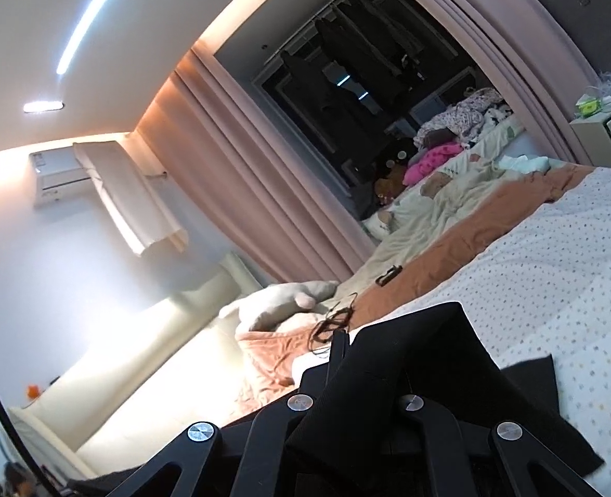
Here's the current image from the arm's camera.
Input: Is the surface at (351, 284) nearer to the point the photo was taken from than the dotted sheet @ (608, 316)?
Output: No
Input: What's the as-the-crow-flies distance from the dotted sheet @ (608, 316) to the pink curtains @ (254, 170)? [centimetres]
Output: 195 centimetres
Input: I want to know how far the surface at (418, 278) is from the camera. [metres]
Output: 1.03 metres
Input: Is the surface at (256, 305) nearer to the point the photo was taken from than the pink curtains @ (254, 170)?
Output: Yes
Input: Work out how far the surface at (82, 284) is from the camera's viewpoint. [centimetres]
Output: 146 centimetres
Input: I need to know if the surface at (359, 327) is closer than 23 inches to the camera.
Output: No
